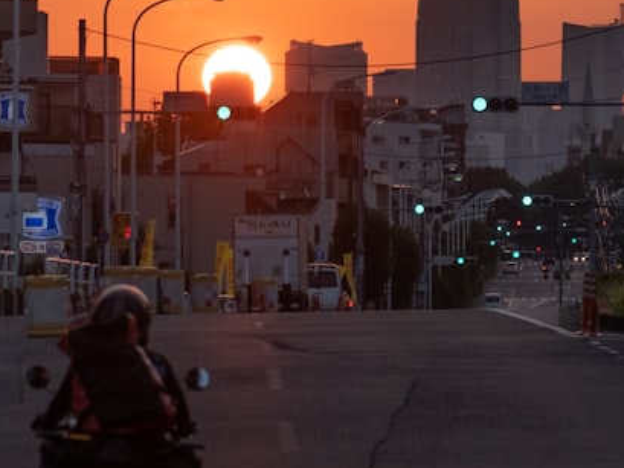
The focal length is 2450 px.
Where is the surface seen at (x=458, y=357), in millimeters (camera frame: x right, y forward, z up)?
(1936, 32307, -1634)

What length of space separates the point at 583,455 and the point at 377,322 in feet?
76.4

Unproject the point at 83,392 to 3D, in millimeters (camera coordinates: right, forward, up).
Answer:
(-1060, 11375, -735)

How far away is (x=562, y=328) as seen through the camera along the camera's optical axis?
1727 inches

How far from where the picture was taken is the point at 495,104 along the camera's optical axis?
63.2 meters

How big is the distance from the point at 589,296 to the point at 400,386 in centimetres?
1413

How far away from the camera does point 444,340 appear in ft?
120

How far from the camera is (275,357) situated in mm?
32294

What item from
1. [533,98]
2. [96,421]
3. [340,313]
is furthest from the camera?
[533,98]

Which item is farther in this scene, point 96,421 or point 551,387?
point 551,387

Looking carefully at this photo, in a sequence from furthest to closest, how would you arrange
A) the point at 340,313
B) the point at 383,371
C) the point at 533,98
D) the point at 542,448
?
the point at 533,98, the point at 340,313, the point at 383,371, the point at 542,448

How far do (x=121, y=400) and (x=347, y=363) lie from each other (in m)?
19.9

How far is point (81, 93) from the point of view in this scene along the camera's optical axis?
66.9 meters

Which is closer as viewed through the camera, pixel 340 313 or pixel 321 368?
pixel 321 368

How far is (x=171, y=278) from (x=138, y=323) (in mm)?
53274

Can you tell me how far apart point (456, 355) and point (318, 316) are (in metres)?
17.2

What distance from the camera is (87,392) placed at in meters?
11.2

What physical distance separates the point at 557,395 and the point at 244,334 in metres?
12.3

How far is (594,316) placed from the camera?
136 feet

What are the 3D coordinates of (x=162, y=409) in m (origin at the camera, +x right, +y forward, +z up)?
(-0.68, 11.17, -0.80)

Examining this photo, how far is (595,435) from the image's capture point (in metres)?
22.4

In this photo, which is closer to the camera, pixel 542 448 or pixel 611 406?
pixel 542 448

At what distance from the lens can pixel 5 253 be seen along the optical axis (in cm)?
5950
